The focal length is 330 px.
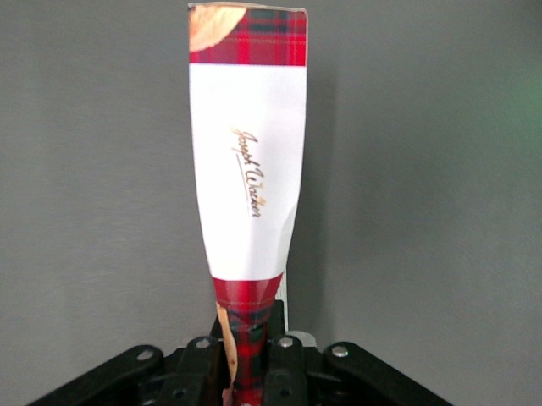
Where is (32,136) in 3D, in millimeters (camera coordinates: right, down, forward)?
(-132, -39, 179)

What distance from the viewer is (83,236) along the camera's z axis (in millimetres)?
188

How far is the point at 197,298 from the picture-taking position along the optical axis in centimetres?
19.8

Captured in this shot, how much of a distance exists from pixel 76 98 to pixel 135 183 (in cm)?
5.5

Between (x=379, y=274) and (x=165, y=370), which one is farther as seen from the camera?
(x=379, y=274)

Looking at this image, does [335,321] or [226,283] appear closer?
[226,283]

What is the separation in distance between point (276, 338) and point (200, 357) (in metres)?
0.028

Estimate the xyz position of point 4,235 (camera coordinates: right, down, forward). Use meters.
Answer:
(-0.151, 0.016, 0.183)

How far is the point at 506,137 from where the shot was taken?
0.691 feet

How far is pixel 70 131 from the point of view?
0.594 feet

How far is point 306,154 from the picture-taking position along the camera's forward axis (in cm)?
19.5

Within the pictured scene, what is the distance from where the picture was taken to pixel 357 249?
20.6 centimetres

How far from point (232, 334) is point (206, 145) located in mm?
68

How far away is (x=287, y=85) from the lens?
0.350 ft

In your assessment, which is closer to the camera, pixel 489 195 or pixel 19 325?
pixel 19 325

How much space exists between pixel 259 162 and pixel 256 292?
4.5cm

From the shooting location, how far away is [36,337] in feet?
0.626

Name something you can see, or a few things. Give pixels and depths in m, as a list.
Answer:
- box [248, 169]: 0.109 m
